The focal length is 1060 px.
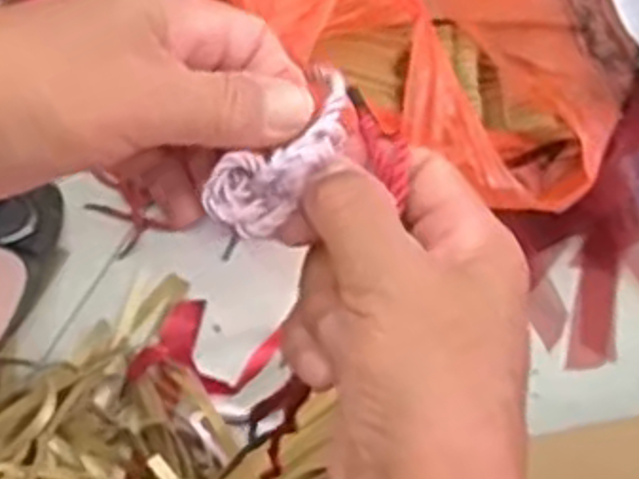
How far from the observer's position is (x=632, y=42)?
0.799 meters

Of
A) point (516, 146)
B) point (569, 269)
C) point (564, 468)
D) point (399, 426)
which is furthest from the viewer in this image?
point (569, 269)

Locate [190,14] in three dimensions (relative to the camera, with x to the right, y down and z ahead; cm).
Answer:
(-4.2, -7.4, 34.3)

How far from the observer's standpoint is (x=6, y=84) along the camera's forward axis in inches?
12.03

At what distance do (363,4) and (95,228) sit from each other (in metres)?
0.261

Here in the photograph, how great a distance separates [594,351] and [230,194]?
20.94 inches

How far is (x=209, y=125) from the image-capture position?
33.4cm

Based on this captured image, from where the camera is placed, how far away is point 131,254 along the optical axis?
0.791 metres

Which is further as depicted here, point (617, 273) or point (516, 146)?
point (617, 273)

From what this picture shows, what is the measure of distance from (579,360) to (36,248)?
40.7 centimetres

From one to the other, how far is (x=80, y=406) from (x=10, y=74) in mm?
464

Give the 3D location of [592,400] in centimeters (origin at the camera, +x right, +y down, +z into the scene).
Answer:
(19.6, 11.5, 78.8)

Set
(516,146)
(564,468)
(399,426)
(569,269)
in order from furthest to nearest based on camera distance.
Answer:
(569,269), (516,146), (564,468), (399,426)

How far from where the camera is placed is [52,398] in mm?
708

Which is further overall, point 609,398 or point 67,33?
point 609,398

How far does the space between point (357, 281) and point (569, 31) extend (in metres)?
0.500

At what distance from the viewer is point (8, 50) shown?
30.8 cm

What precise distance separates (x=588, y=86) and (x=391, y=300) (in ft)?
1.571

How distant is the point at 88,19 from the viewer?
32.0 centimetres

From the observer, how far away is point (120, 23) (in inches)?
12.75

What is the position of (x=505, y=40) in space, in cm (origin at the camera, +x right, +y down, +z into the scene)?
(12.8, -13.8, 74.1)

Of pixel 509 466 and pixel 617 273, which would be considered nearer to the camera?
pixel 509 466

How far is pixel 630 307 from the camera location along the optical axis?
0.832 metres
